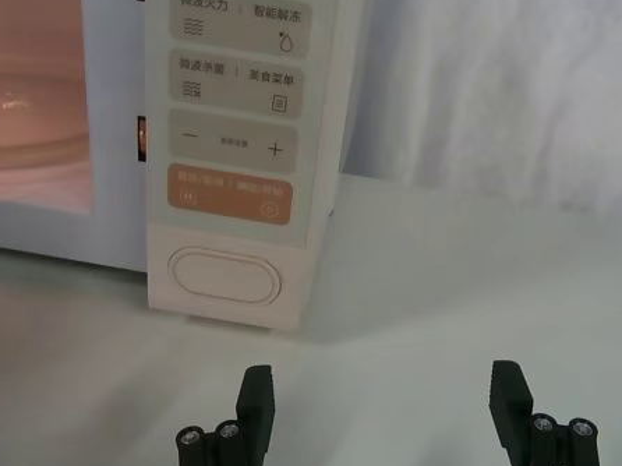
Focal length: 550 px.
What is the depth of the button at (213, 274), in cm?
27.7
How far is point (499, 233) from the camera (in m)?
0.460
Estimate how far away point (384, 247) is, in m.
0.409
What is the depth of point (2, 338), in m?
0.267
